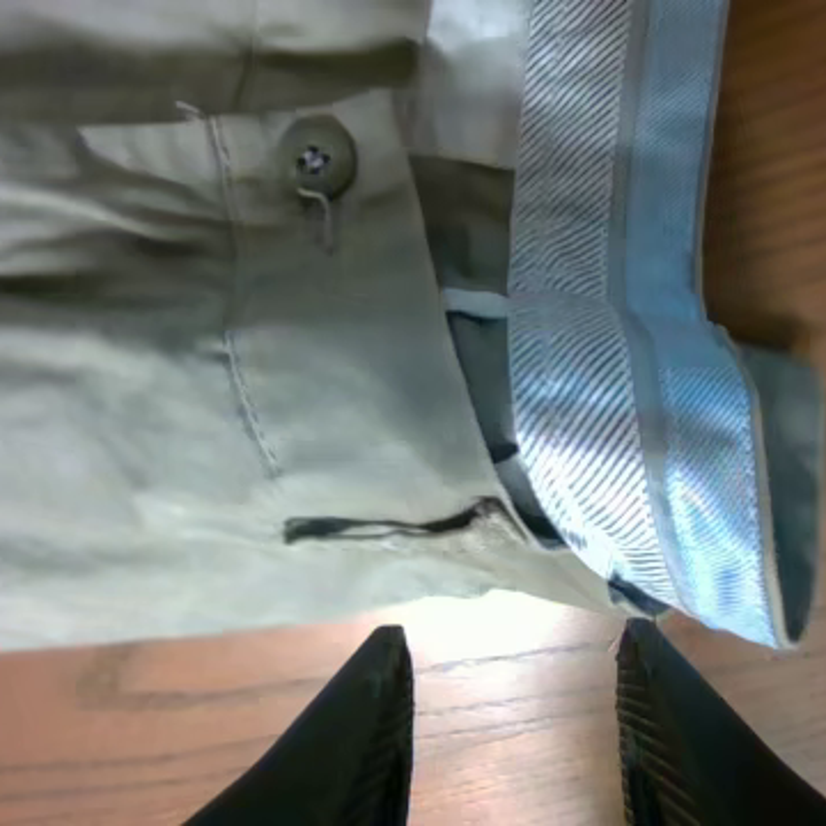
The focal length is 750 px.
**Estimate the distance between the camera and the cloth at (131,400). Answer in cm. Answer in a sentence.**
The range from the camera to the cloth at (131,400) is 17.9 cm.

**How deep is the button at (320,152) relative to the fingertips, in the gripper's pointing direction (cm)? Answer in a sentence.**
Along the gripper's pointing direction, the button at (320,152) lies ahead of the fingertips by 10.3 cm.

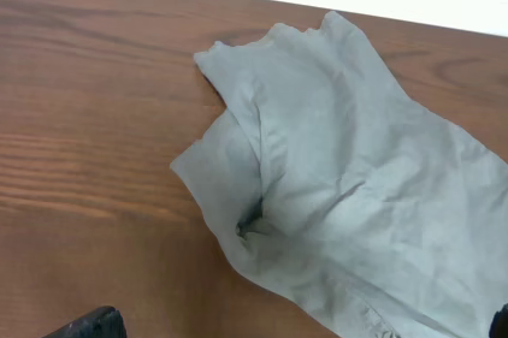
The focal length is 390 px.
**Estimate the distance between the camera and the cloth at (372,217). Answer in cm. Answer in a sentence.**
The range from the camera to the cloth at (372,217) is 37.5 cm.

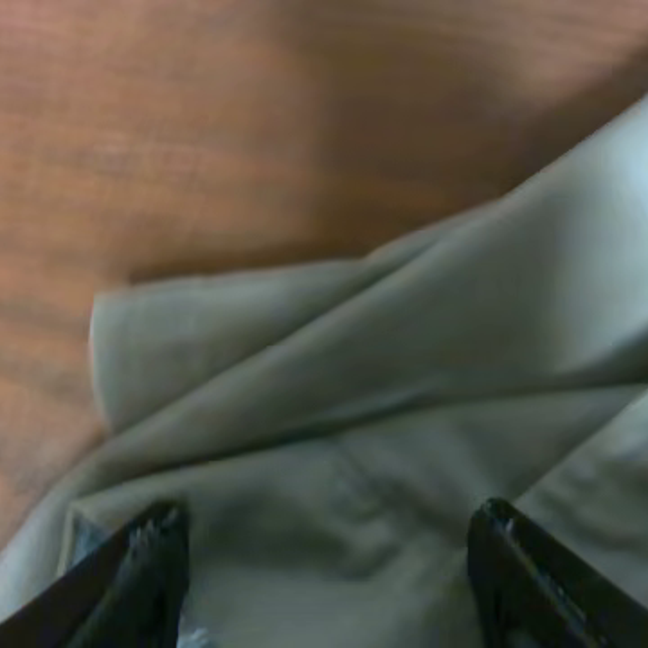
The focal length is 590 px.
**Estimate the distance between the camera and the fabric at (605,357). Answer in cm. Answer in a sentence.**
The range from the camera to the fabric at (605,357) is 11.6 cm.

